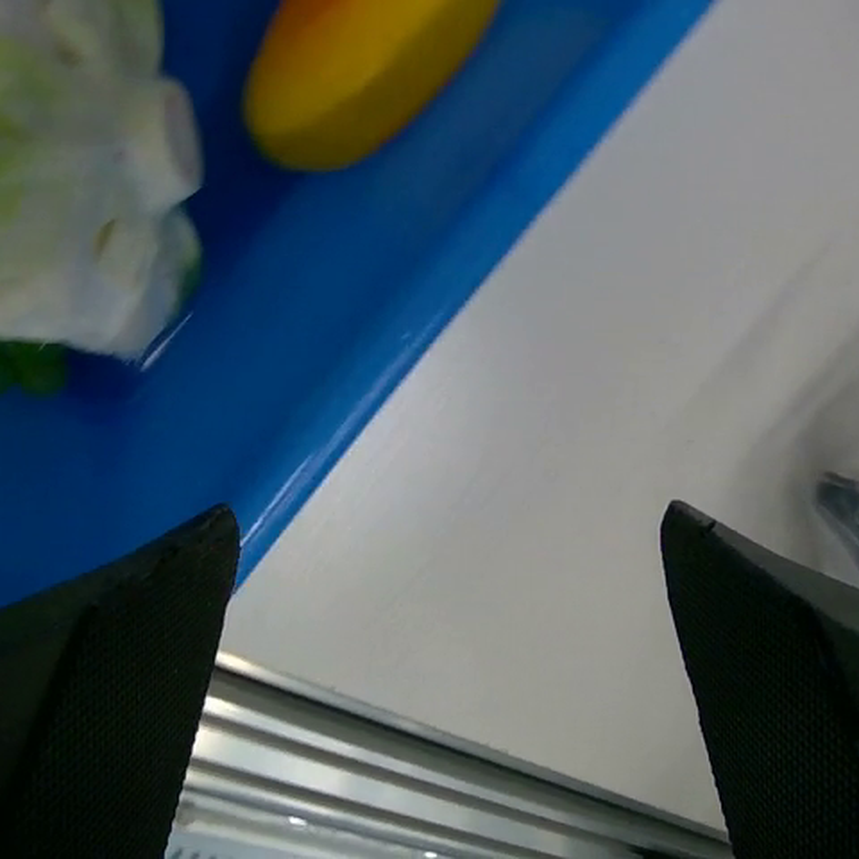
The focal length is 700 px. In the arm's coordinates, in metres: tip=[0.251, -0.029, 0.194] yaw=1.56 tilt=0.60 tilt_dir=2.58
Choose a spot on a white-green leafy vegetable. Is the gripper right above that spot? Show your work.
White-green leafy vegetable: at (24, 178)
Spot straight below the gripper: (311, 324)
Error right in the image ~ -0.080 m
Error up in the image ~ 0.065 m
Image right, in the arm's axes = (cos(yaw), sin(yaw)) = (cos(1.56), sin(1.56)) = (0.011, 1.000)
Image up, in the arm's axes = (-sin(yaw), cos(yaw)) = (-1.000, 0.011)
Move = error right * image right + error up * image up = -0.080 * (0.011, 1.000) + 0.065 * (-1.000, 0.011) = (-0.066, -0.079) m
Target = tip + move = (0.251, -0.029) + (-0.066, -0.079) = (0.185, -0.108) m
Length of the move = sqrt((-0.066)**2 + (-0.079)**2) = 0.103 m
Lined up (within 0.02 m)? 0.103 >= 0.02, so no
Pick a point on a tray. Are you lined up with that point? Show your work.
Tray: at (453, 269)
Spot straight below the gripper: (311, 324)
Error right in the image ~ 0.017 m
Error up in the image ~ 0.043 m
Image right, in the arm's axes = (cos(yaw), sin(yaw)) = (cos(1.56), sin(1.56)) = (0.011, 1.000)
Image up, in the arm's axes = (-sin(yaw), cos(yaw)) = (-1.000, 0.011)
Move = error right * image right + error up * image up = 0.017 * (0.011, 1.000) + 0.043 * (-1.000, 0.011) = (-0.043, 0.017) m
Target = tip + move = (0.251, -0.029) + (-0.043, 0.017) = (0.208, -0.012) m
Length of the move = sqrt((-0.043)**2 + 0.017**2) = 0.046 m
Lined up (within 0.02 m)? 0.046 >= 0.02, so no
